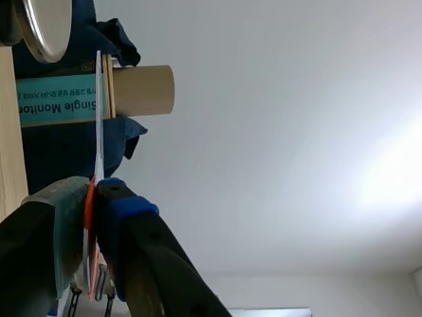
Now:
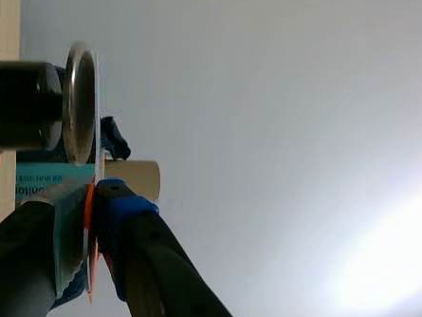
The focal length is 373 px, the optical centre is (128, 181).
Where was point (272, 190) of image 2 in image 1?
[298, 89]
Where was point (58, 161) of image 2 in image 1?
[63, 74]
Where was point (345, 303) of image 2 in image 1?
[370, 201]
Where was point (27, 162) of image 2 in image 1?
[28, 78]
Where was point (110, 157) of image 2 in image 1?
[118, 64]
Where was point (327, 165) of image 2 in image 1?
[360, 57]
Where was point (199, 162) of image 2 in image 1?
[218, 65]
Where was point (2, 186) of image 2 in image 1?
[2, 106]
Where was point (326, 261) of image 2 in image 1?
[353, 161]
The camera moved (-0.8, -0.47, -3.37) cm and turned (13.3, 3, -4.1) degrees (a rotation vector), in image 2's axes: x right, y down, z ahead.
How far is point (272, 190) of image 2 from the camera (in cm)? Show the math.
In image 1: (298, 89)
Lens distortion: small
Corrected for the turn = (298, 89) rotated by (-13.3, -3, 4.1) degrees = (274, 189)
Parallax in x = 274 - 272 = 2 px, too small to triangulate
Depth ~ 122.5 cm
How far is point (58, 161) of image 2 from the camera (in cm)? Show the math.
In image 1: (63, 74)
Lens distortion: small
Corrected for the turn = (63, 74) rotated by (-13.3, -3, 4.1) degrees = (50, 158)
Parallax in x = 50 - 58 = -8 px, too small to triangulate
Depth ~ 58.8 cm
